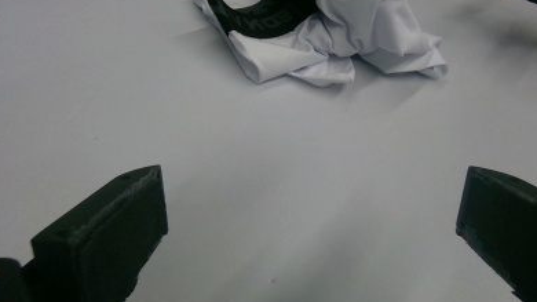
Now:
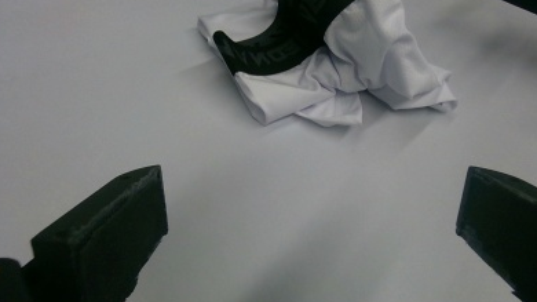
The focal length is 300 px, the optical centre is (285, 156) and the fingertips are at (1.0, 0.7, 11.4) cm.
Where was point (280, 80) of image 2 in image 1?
[274, 43]
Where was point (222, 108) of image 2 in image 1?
[216, 68]
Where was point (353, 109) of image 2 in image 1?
[346, 70]
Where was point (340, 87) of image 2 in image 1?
[333, 50]
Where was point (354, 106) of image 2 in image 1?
[347, 68]
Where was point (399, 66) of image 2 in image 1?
[390, 24]
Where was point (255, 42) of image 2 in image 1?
[249, 10]
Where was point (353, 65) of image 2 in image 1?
[345, 27]
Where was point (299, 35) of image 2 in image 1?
[292, 4]
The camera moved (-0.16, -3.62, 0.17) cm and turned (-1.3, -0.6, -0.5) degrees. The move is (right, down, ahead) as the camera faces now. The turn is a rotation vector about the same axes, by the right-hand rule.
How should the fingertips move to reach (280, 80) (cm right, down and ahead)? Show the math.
Same point in image 1: (274, 43)
Lens distortion: small
With the camera's turn undone = (274, 43) rotated by (1.3, 0.6, 0.5) degrees = (278, 35)
Shift in y = 35 - 80 = -45 px
Pixels from centre = 35 - 156 = -121 px
Depth = (focal length * move down - pixels from centre * move ahead) / shift = (300 * (-3.62) - (-121) * 0.17) / (-45) = (-1086 - (-20.57)) / (-45) = -1065.43 / (-45) = 23.7 cm
Right of the camera = (x - centre x) * depth / focal length = (280 - 285) * 23.7 / 300 = -0.4 cm
Down from the camera = (y - centre y) * depth / focal length = (80 - 156) * 23.7 / 300 = -6.0 cm
Offset = (right, down, depth) - fingertips = (-0.4, -6.0, 23.7) - (1.0, 0.7, 11.4) = (-1.4, -6.7, 12.3) cm
Is that point where the fingertips would close? no
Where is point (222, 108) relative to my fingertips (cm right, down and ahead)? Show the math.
Same point in image 1: (216, 68)
Lens distortion: small
With the camera's turn undone = (216, 68) rotated by (1.3, 0.6, 0.5) degrees = (220, 60)
Shift in y = 60 - 108 = -48 px
Pixels from centre = 60 - 156 = -96 px
Depth = (focal length * move down - pixels from centre * move ahead) / shift = (300 * (-3.62) - (-96) * 0.17) / (-48) = (-1086 - (-16.32)) / (-48) = -1069.68 / (-48) = 22.3 cm
Right of the camera = (x - centre x) * depth / focal length = (222 - 285) * 22.3 / 300 = -4.7 cm
Down from the camera = (y - centre y) * depth / focal length = (108 - 156) * 22.3 / 300 = -3.6 cm
Offset = (right, down, depth) - fingertips = (-4.7, -3.6, 22.3) - (1.0, 0.7, 11.4) = (-5.7, -4.3, 10.9) cm
Is that point where the fingertips would close? no
